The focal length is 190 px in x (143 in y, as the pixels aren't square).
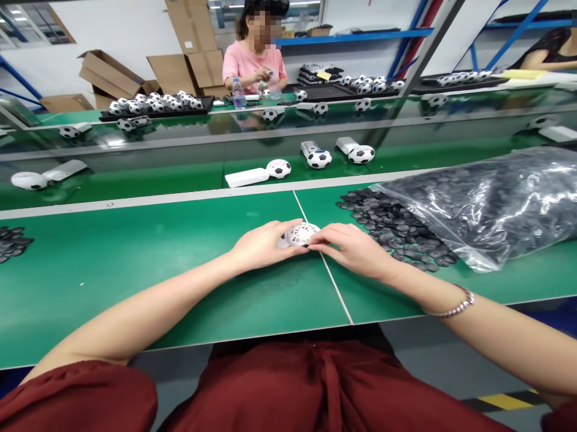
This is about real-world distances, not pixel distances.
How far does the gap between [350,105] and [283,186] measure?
0.761 m

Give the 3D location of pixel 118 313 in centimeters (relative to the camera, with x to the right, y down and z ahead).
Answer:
(-18.1, 13.9, 17.9)

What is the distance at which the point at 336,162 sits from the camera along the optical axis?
2.029 feet

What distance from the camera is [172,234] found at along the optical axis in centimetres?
34.9

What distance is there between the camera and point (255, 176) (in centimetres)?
47.3

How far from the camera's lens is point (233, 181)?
17.84 inches

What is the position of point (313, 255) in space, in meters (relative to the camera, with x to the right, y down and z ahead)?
(0.040, 0.092, 0.335)

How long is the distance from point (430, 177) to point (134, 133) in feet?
3.539

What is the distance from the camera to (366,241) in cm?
26.3

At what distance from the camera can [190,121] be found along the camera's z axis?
933mm

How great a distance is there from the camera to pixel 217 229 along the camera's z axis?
36.3 cm

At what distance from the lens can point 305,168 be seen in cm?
59.0

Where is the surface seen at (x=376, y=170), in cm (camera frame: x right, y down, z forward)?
(24.0, -17.2, 55.6)

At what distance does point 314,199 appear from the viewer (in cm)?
44.9
